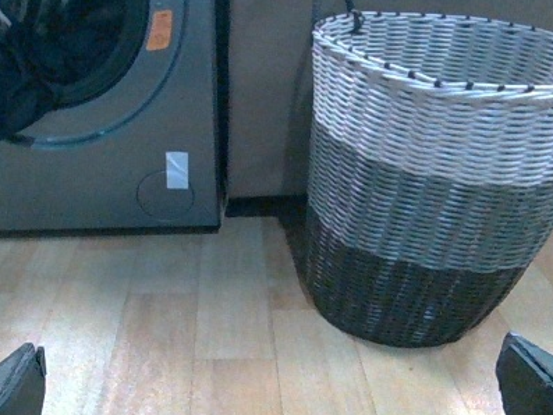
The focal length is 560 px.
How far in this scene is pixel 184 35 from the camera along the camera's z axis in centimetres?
90.7

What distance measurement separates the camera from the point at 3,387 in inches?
3.17

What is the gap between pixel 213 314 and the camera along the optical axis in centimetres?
93.7

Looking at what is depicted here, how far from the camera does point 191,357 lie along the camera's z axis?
848mm

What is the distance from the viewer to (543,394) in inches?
3.61

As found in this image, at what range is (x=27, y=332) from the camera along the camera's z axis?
86.5cm

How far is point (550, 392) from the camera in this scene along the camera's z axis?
0.09m

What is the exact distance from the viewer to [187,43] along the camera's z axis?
3.003ft

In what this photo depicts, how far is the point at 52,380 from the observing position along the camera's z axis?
2.557 ft
